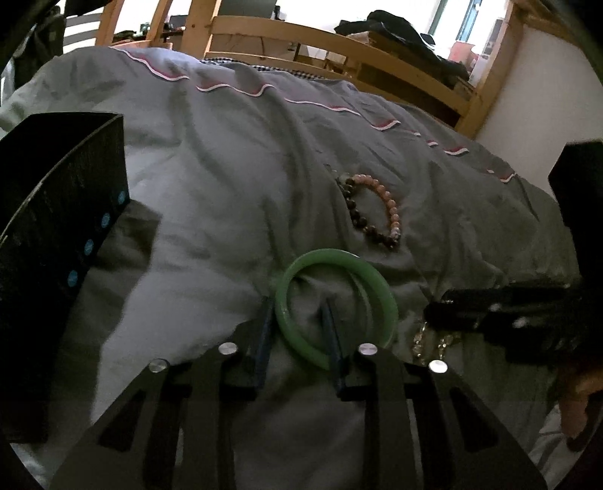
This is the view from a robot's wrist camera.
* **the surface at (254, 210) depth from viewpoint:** 0.142 m
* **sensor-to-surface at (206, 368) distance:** 0.065 m
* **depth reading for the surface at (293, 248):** 0.139 m
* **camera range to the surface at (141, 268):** 0.108 m
